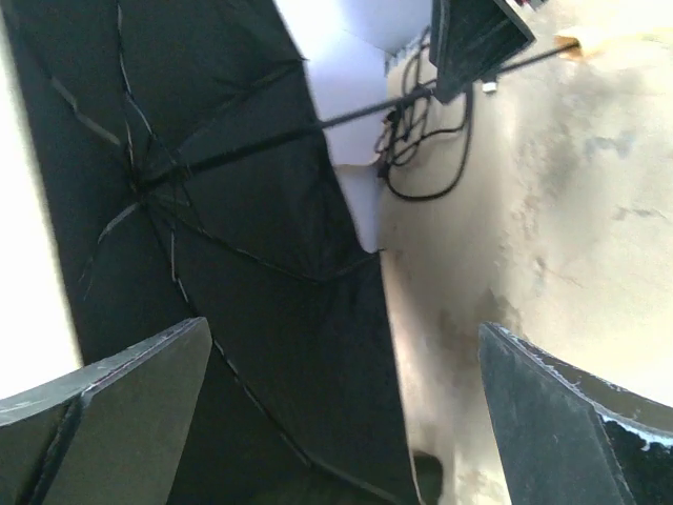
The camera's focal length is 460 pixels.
**Question:** Estimate how far from the lens point (629, 362) is. Report lengths in cm.
**Answer:** 40.8cm

**Question:** Estimate how far from the lens point (534, 53) is. Report lengths in cm.
**Answer:** 58.9cm

**Question:** Estimate how far from the lens point (549, 467) is. Report lengths in cm.
**Answer:** 8.9cm

**Question:** Estimate how far from the lens point (598, 42) is. Report lengths in cm.
**Answer:** 50.5cm

